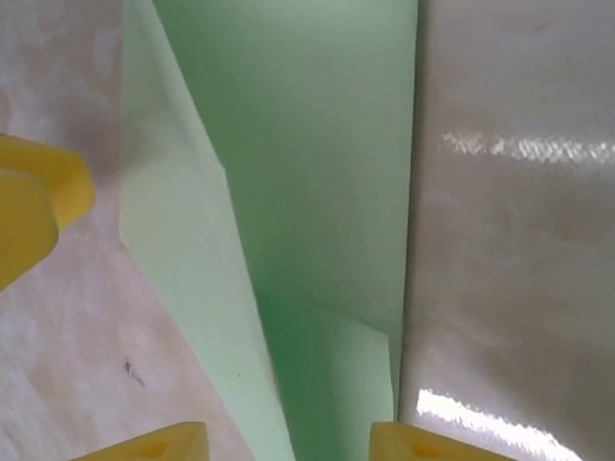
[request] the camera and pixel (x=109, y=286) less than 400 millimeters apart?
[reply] Yes
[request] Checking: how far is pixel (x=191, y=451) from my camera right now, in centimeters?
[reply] 7.8 centimeters or so.
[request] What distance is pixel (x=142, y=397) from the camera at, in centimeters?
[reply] Depth: 18.3 centimeters.
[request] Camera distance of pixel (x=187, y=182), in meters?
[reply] Estimated at 0.153 meters.
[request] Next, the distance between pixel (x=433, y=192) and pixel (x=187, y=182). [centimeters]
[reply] approx 7.4 centimeters
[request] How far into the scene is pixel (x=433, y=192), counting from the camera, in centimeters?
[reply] 10.6 centimeters, roughly.
